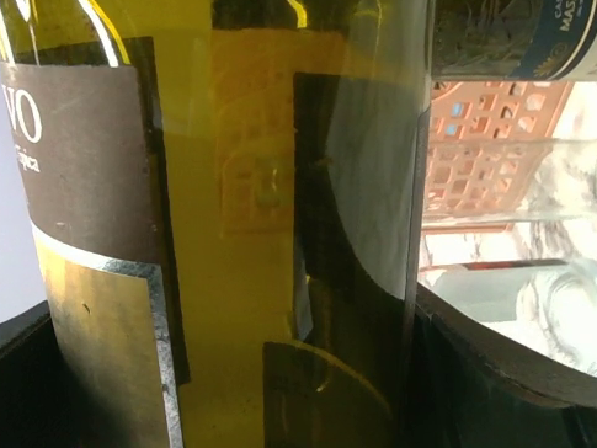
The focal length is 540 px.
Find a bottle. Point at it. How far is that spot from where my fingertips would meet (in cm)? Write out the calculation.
Where the fingertips would meet: at (245, 289), depth ≈ 14.9 cm
Bottle: at (218, 86), depth ≈ 6.7 cm
Ahead = object depth − fingertip depth = 6.7 − 14.9 = -8.2 cm
Right of the fingertips ≈ 0.1 cm
Down from the fingertips ≈ -3.6 cm
Straight-line distance = √(ahead² + right² + down²) = √((-8.2)² + 0.1² + (-3.6)²) = 9.0 cm
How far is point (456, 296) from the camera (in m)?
0.374
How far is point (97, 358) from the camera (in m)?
0.085
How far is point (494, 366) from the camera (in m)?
0.085
